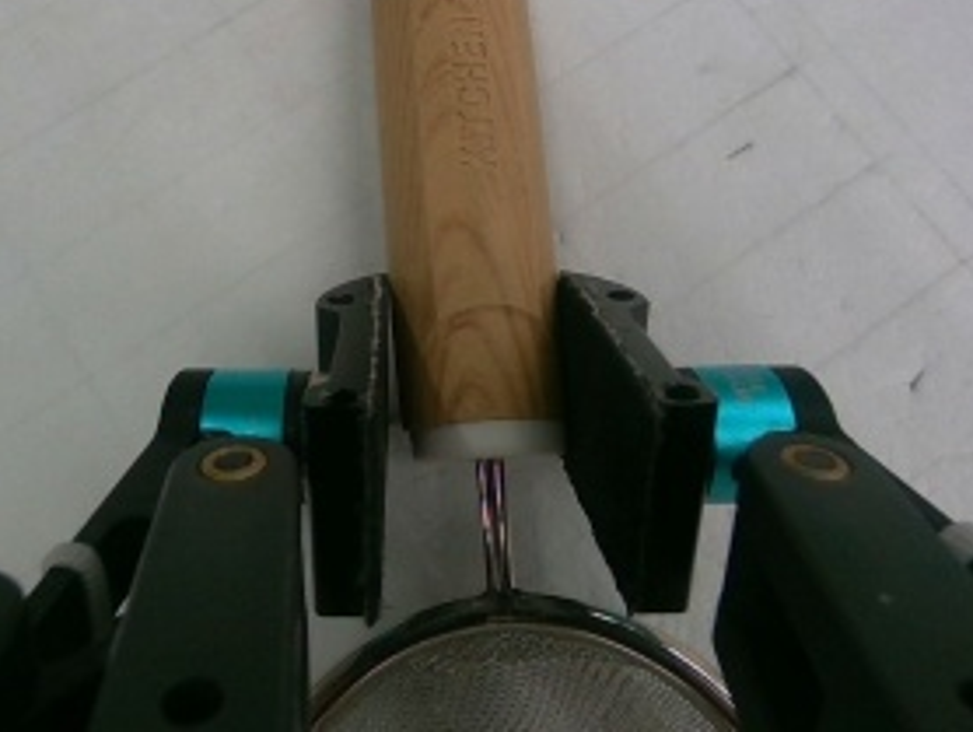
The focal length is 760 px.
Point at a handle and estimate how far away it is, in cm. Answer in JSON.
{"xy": [470, 250], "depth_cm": 8.9}
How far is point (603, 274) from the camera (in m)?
0.114
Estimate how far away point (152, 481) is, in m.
0.070
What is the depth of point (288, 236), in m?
0.116
